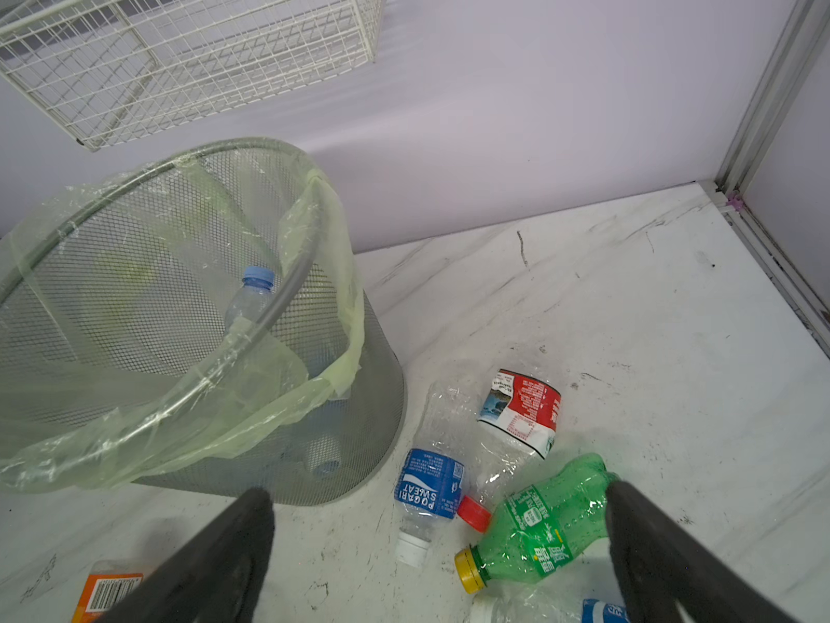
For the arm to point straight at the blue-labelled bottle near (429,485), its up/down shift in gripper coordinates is 20 centimeters down.
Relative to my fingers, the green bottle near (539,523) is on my right.
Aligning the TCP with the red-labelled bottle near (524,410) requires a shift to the right.
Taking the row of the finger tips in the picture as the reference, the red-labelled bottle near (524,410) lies above it.
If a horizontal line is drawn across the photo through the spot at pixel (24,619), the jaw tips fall above it.
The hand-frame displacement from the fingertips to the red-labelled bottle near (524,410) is 9 centimeters right, 17 centimeters down and 22 centimeters forward.
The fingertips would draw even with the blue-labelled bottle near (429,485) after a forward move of 16 centimeters.
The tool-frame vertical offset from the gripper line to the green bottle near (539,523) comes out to 20 centimeters down.
